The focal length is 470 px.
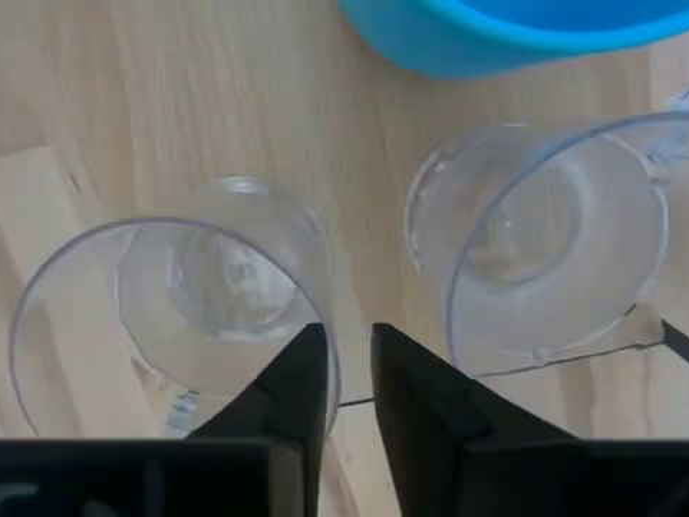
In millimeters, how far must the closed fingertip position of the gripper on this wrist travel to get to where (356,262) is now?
114

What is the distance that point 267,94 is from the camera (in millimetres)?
196

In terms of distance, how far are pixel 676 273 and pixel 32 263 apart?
0.311m

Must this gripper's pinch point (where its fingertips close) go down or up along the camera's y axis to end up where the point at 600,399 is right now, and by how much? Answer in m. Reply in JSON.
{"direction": "down", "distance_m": 0.053}

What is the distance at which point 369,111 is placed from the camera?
0.199 meters

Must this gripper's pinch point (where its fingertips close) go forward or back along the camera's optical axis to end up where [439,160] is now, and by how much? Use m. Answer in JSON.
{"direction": "forward", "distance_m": 0.090}

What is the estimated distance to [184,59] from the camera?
0.192 meters

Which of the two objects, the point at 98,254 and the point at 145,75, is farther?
the point at 98,254

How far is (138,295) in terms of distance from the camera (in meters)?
0.223

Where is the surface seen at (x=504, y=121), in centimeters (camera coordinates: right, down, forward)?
(6.8, -5.9, 20.5)

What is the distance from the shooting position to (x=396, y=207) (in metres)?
0.208

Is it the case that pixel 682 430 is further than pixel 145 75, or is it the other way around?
pixel 682 430

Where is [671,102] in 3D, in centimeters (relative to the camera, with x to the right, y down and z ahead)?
(13.7, -6.5, 20.4)

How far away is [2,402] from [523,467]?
0.956ft

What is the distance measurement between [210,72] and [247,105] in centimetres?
2.1

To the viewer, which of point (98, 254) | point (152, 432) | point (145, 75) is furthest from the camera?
point (152, 432)

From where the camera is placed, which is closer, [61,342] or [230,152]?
[230,152]

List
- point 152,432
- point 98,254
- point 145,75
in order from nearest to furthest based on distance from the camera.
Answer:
point 145,75
point 98,254
point 152,432

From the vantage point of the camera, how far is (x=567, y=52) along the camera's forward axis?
75 millimetres

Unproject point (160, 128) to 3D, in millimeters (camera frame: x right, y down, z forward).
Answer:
(-82, -58, 200)

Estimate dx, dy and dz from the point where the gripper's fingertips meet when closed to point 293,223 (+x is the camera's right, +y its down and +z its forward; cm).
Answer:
(-2.6, -3.6, 10.5)

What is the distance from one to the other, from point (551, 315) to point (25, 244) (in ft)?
0.804

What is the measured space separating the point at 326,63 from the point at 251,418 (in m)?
0.167

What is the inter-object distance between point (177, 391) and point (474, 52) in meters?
0.221

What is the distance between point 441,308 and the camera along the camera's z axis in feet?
0.745

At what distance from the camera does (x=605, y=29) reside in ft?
0.242

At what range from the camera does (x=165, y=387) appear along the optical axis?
24.1 cm
